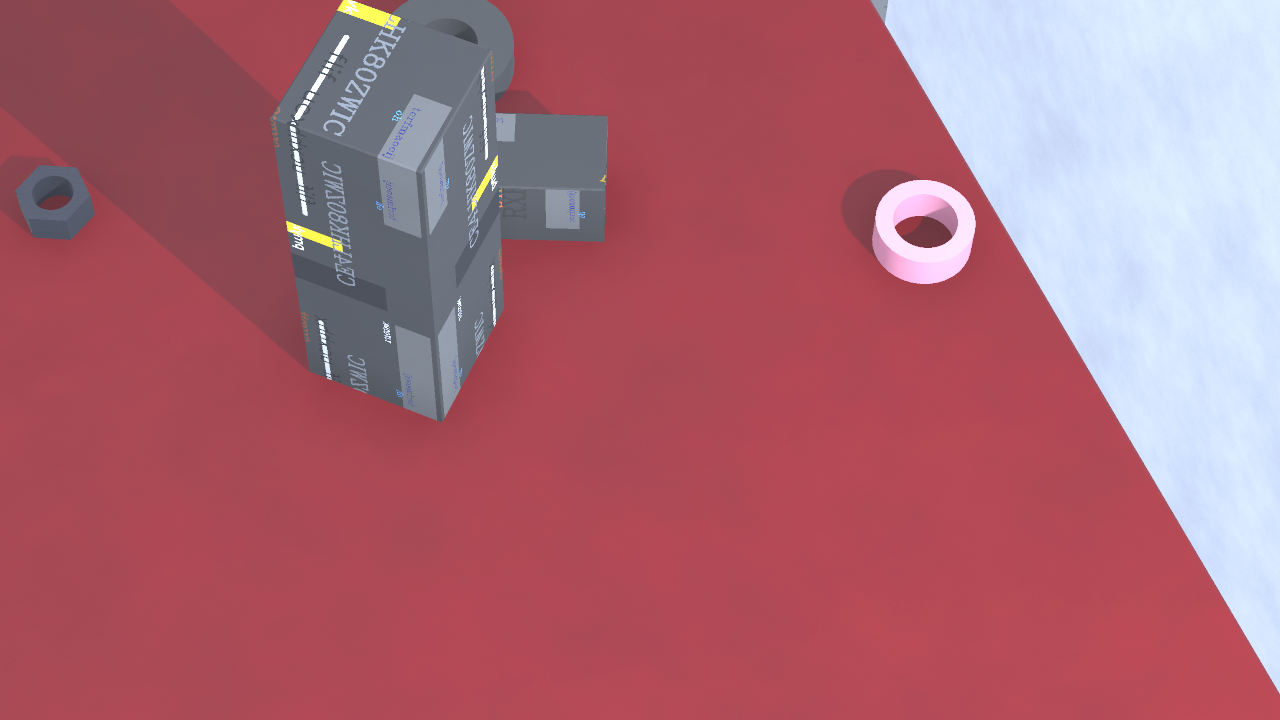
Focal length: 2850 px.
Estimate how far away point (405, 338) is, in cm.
130.1
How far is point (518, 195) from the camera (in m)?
1.377
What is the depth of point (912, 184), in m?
1.409
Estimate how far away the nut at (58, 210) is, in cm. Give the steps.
Physical span: about 4.0 cm
Endpoints: (39, 166), (71, 238)
Apparent span = sqrt((71 - 39)^2 + (238 - 166)^2) = 79 px
Distance from the camera = focal length * physical span / apparent span = 2850 * 4.0 / 79 = 144.3 cm
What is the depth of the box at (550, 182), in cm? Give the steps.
Physical span: about 6.2 cm
Endpoints: (549, 239), (552, 114)
Apparent span = sqrt((552 - 549)^2 + (239 - 114)^2) = 125 px
Distance from the camera = focal length * physical span / apparent span = 2850 * 6.2 / 125 = 141.4 cm
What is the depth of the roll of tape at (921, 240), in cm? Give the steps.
Physical span: about 5.3 cm
Endpoints: (915, 282), (932, 181)
Apparent span = sqrt((932 - 915)^2 + (282 - 181)^2) = 102 px
Distance from the camera = focal length * physical span / apparent span = 2850 * 5.3 / 102 = 148.1 cm
